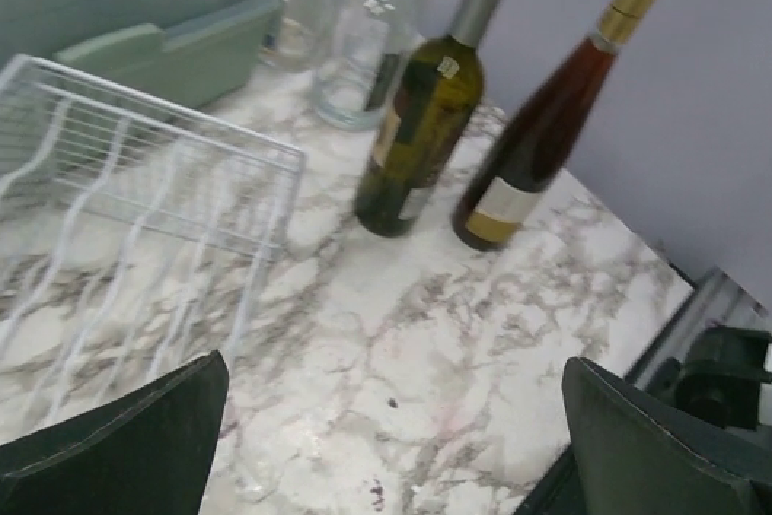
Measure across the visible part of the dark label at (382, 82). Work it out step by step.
Real size ≈ 7.0 cm
Endpoints: (372, 110), (394, 54)
Size in pixels = √((394 - 372)² + (110 - 54)²) = 60 px
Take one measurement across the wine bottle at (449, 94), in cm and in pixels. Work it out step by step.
Real size ≈ 6.8 cm
Endpoints: (403, 71), (475, 107)
Size in pixels = √((475 - 403)² + (107 - 71)²) = 80 px
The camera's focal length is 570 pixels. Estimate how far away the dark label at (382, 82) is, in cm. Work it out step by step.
Distance = focal length · real size / size in pixels = 570 · 7.0 / 60 = 66.5 cm
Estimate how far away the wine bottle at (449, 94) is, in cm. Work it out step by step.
Distance = focal length · real size / size in pixels = 570 · 6.8 / 80 = 48.5 cm
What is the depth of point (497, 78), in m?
0.86
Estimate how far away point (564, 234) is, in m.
0.72
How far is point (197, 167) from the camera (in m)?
0.57
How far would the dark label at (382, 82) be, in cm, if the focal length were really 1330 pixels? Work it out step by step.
Distance = focal length · real size / size in pixels = 1330 · 7.0 / 60 = 155.2 cm
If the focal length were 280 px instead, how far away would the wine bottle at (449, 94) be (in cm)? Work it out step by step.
Distance = focal length · real size / size in pixels = 280 · 6.8 / 80 = 23.8 cm
